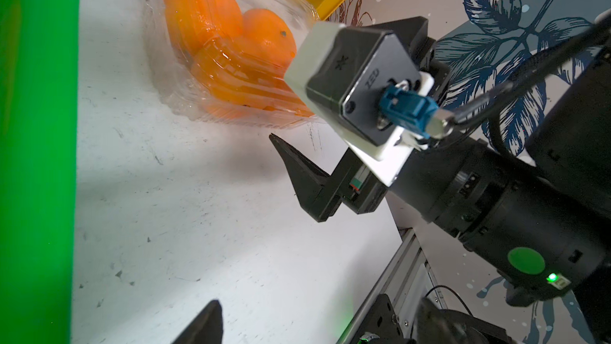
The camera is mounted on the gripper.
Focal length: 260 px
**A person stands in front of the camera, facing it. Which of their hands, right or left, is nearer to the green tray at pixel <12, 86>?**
Right

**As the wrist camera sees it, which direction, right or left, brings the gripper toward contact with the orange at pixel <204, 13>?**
Left

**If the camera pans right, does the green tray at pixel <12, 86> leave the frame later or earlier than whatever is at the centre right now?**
Earlier

